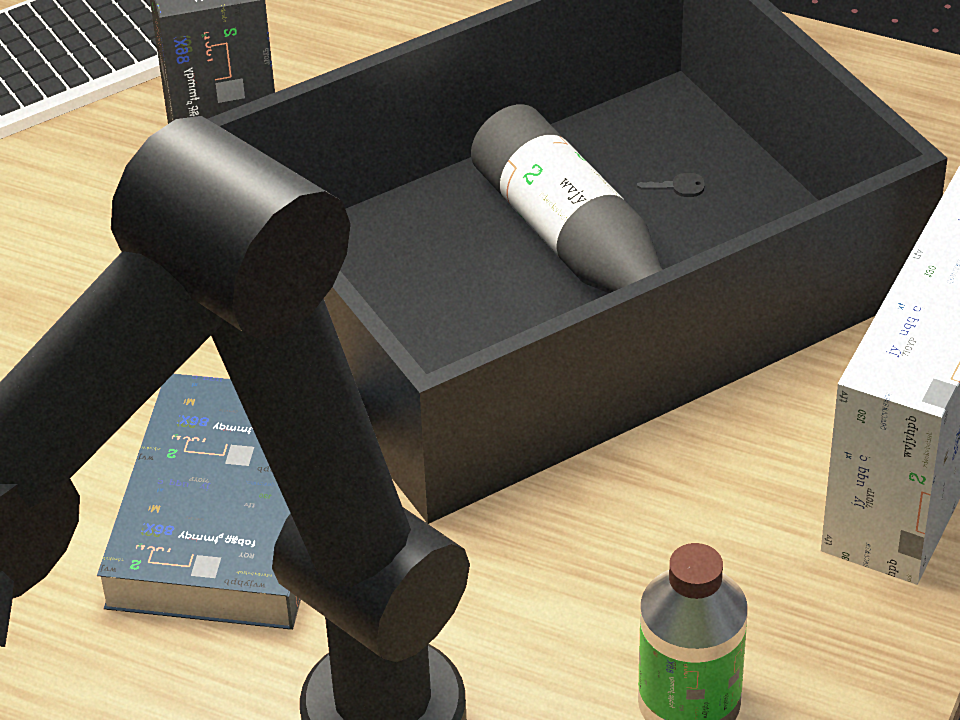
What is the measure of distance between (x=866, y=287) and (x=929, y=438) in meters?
0.251

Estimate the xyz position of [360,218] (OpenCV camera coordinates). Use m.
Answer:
(-0.085, -0.101, 1.832)

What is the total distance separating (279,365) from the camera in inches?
47.51

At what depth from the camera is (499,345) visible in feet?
5.158

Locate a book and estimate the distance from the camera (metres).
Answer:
[199, 516], 1.596 metres

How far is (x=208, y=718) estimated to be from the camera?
1.527m

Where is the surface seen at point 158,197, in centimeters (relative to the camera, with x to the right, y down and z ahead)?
(-14.3, -7.2, 114.1)

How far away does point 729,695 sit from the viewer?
1488 millimetres

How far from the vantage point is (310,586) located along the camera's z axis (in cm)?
139.3

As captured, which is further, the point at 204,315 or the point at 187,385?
the point at 187,385

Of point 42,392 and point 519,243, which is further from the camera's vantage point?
point 519,243

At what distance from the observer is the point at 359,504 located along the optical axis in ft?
4.314

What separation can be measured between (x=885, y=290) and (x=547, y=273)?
0.233 m

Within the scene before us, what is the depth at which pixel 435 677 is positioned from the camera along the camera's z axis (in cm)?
150.0

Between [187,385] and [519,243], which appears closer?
[187,385]

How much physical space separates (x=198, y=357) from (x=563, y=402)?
0.889 ft

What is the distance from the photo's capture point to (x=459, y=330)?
1.749 m

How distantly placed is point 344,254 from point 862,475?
48.4 cm
